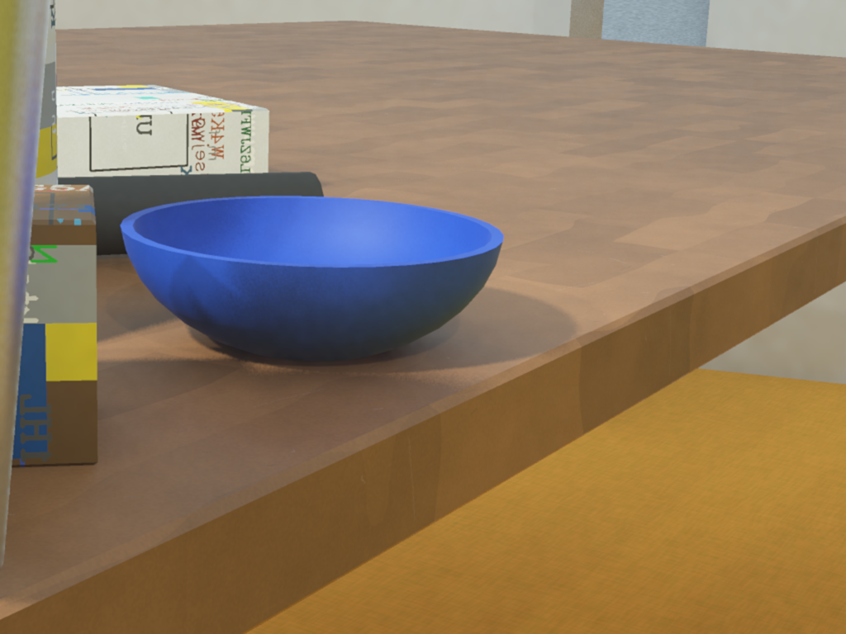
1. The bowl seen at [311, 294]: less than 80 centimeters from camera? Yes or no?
Yes
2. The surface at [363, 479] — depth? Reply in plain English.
Seen from the camera, the surface at [363, 479] lies at a depth of 31.7 centimeters.
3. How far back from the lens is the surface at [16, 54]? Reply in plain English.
Looking through the camera, the surface at [16, 54] is about 21.3 centimeters away.
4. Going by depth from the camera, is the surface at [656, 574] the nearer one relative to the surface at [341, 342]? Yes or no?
No
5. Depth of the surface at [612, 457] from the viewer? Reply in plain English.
The distance between the lens and the surface at [612, 457] is 235.7 centimeters.
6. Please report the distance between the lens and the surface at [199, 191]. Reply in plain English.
Along the camera's viewing axis, the surface at [199, 191] is 48.0 centimeters out.
